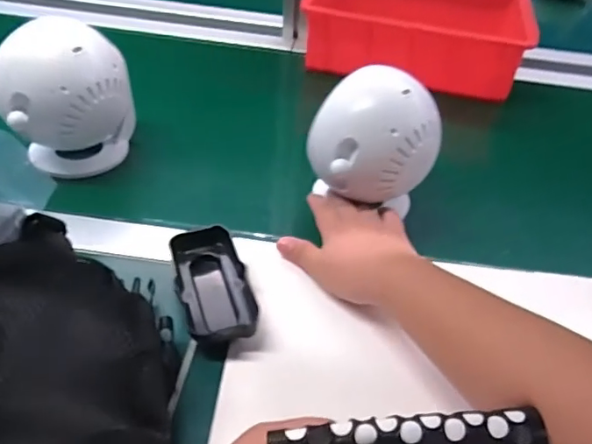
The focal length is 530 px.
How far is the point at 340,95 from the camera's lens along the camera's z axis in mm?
439

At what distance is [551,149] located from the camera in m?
0.91

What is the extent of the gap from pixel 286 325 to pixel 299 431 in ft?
0.50

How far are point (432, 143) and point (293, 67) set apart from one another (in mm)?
451

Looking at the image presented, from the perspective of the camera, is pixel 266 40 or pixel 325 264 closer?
pixel 325 264

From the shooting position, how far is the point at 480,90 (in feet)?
2.26

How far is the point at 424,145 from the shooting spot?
44.1 cm

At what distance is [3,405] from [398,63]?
1.938ft

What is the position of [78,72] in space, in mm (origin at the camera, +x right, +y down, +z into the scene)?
(-184, -126, 468)

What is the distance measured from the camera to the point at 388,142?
0.42 meters

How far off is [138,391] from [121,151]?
331 mm

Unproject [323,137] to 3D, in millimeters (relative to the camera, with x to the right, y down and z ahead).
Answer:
(23, -69, 443)

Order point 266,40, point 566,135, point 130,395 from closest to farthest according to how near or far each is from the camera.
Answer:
point 130,395
point 266,40
point 566,135

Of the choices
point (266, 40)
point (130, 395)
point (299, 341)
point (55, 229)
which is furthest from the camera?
point (266, 40)

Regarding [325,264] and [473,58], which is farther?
[473,58]

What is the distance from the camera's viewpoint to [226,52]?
2.789 ft

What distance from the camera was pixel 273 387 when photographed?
0.35 meters

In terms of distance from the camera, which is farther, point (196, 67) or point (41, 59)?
point (196, 67)

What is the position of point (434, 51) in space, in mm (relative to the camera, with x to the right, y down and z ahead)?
(175, -215, 682)

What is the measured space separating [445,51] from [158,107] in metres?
0.45

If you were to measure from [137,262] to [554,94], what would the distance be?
30.82 inches

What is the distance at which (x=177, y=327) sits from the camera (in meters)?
0.39

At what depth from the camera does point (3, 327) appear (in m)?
0.30
